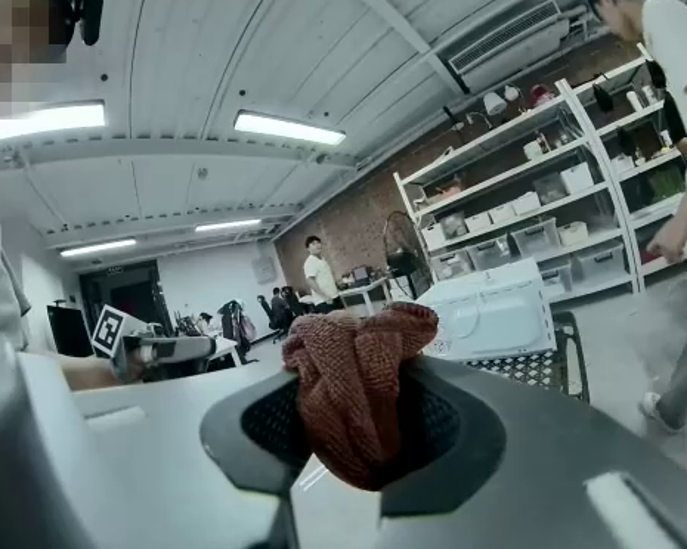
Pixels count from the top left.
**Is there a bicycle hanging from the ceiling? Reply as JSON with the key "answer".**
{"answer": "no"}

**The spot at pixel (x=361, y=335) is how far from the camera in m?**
0.09

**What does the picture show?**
A gripper holds a reddish-brown cloth in a large room with white shelving, a few people and bright ceiling lights.

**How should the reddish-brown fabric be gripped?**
Pinch a fold firmly between the jaws.

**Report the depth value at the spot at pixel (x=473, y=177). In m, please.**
2.21

